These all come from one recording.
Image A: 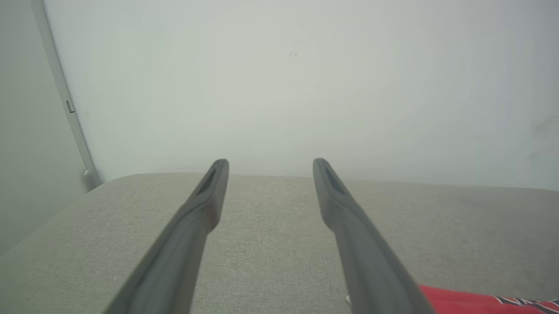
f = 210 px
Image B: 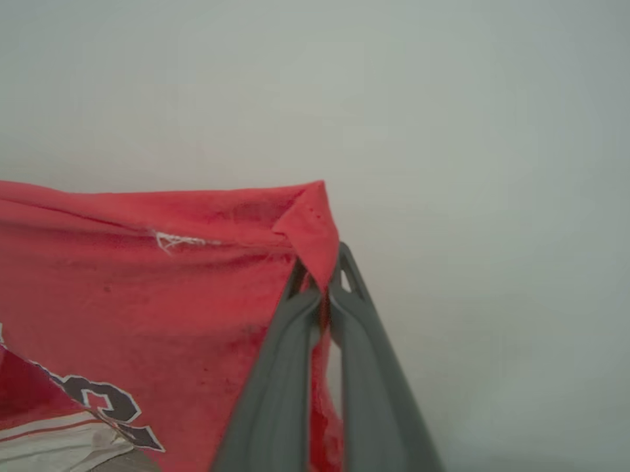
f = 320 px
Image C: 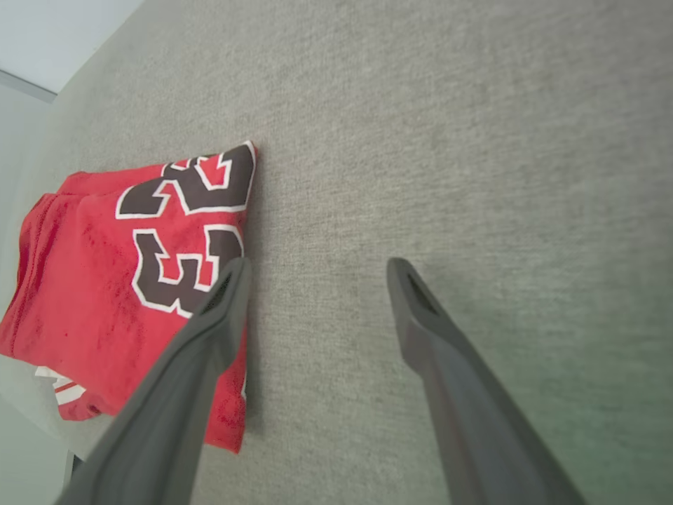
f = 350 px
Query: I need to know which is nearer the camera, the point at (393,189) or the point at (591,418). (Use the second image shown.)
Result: point at (393,189)
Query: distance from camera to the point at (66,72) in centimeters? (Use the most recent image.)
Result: 76.4
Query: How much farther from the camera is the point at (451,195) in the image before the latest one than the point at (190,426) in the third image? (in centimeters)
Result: 16.1
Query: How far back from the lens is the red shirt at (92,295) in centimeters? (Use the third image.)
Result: 18.4
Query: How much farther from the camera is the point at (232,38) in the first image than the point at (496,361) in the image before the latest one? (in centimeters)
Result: 25.7
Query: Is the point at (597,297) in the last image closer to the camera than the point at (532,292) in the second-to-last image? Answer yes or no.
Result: yes
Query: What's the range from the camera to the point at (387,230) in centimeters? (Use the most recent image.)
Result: 12.9
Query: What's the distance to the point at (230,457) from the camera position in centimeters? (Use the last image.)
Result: 16.3
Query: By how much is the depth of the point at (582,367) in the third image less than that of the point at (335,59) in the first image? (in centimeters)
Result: 44.7
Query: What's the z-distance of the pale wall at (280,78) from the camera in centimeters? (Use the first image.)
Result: 56.9
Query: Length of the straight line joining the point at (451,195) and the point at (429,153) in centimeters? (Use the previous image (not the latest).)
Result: 3.5
